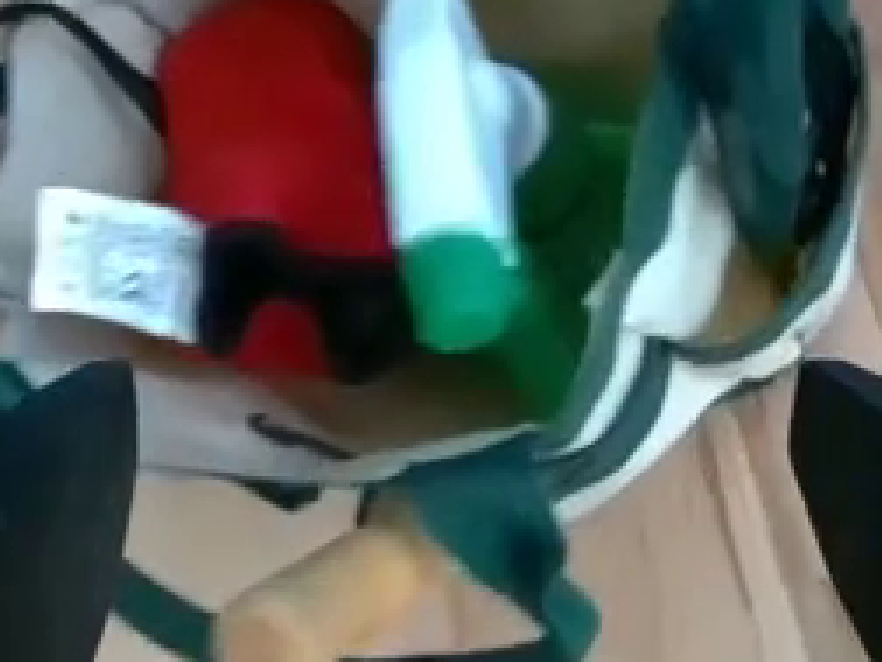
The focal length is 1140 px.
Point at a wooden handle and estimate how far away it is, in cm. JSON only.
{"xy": [337, 597], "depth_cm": 17.1}
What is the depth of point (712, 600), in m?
0.31
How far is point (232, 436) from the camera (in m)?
0.23
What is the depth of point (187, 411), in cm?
23.1
